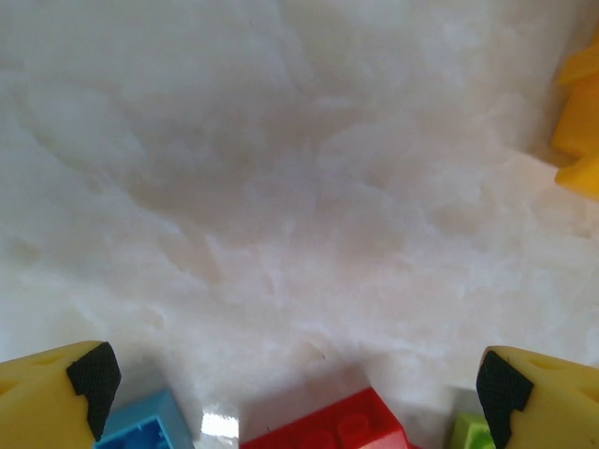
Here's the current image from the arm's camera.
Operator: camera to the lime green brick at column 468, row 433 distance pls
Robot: 16.2cm.
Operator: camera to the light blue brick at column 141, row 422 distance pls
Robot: 12.9cm.
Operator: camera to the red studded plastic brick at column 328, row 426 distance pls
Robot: 15.2cm.
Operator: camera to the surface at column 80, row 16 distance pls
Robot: 14.0cm.
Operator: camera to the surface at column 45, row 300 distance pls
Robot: 14.2cm.
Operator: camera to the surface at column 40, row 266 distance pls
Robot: 14.2cm.
